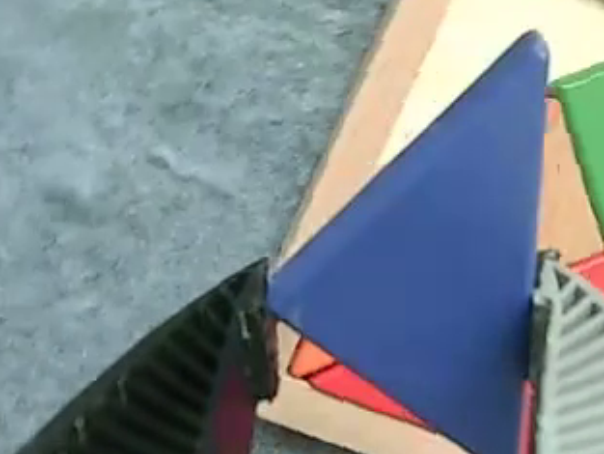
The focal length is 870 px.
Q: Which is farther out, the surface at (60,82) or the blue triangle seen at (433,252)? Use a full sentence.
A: Comparing the surface at (60,82) with the blue triangle seen at (433,252), the object at greater depth is the surface at (60,82).
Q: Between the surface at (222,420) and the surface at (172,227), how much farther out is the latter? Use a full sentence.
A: Compared with the surface at (222,420), the surface at (172,227) is farther from the lens by 80 mm.
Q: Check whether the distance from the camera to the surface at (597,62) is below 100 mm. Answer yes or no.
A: No
